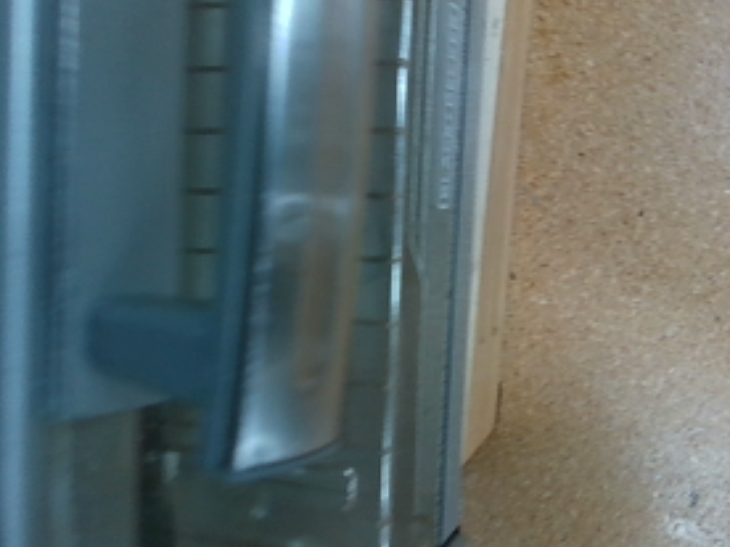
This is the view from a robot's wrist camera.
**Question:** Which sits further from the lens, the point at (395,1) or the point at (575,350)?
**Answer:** point at (575,350)

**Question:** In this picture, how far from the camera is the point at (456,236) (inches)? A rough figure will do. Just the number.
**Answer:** 11

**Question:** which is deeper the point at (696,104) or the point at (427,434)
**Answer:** point at (696,104)

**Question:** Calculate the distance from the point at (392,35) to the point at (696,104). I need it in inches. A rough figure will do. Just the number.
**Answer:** 6

